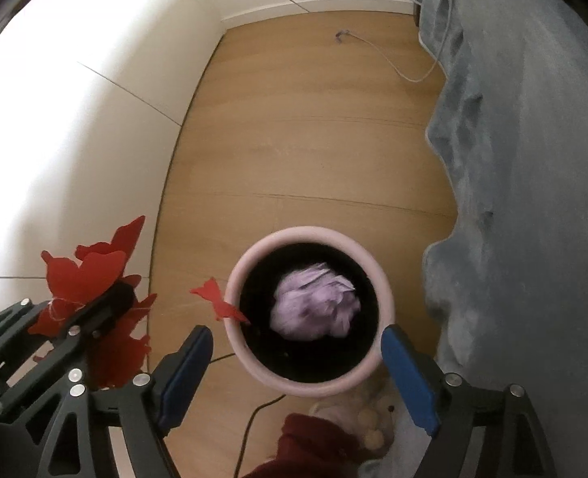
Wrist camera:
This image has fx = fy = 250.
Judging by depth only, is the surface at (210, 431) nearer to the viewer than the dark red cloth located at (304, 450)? no
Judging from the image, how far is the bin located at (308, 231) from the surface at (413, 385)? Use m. 0.186 metres
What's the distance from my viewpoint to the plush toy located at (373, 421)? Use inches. 12.1 inches
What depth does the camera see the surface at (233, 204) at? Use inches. 20.4 inches
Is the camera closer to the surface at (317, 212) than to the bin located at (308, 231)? no
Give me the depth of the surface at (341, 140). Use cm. 46.7 centimetres
